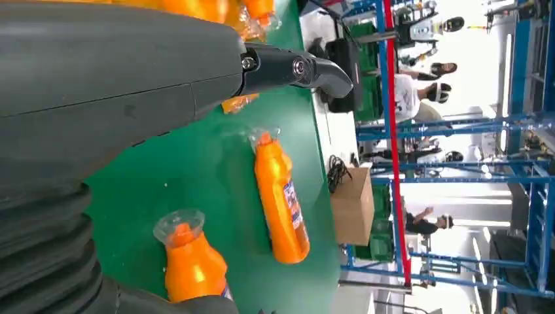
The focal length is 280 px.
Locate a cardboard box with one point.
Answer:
[353, 206]

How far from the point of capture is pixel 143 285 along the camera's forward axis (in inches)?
13.67

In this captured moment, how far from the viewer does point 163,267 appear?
1.229ft

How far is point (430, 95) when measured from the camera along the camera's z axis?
2.325m

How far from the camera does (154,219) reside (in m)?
0.367
